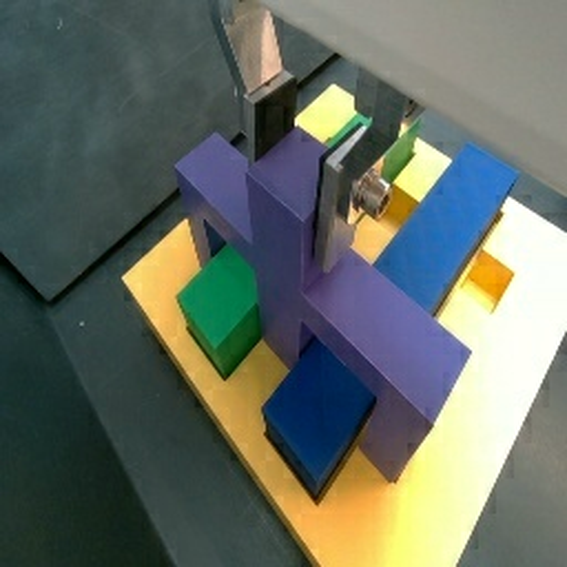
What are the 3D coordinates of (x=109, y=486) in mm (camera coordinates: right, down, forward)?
(-103, 93, 212)

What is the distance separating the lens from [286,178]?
132 mm

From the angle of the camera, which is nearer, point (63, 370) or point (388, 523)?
point (388, 523)

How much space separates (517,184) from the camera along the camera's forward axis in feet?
1.074

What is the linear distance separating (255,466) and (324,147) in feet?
0.411

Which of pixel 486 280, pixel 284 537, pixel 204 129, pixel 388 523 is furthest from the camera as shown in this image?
pixel 204 129

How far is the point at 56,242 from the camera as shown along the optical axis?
29.6 cm

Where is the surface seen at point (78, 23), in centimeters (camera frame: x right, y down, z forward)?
(-17.1, -17.0, 29.7)

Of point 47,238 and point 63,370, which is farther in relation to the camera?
point 47,238

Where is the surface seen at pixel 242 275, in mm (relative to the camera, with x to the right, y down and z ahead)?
(-20, -4, 201)

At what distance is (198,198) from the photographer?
18.6 centimetres

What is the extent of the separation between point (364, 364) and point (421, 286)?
0.232 feet

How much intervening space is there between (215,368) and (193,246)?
7.6cm

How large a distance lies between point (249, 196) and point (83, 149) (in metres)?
0.234

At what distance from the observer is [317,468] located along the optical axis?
6.07 inches

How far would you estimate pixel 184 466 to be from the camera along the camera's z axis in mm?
236

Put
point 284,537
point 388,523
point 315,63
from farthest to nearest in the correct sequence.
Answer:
1. point 315,63
2. point 284,537
3. point 388,523

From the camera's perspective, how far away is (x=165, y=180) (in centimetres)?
33.8

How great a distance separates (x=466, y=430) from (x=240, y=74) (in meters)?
0.171

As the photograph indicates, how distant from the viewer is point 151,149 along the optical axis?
330mm

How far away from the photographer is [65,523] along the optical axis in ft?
0.534
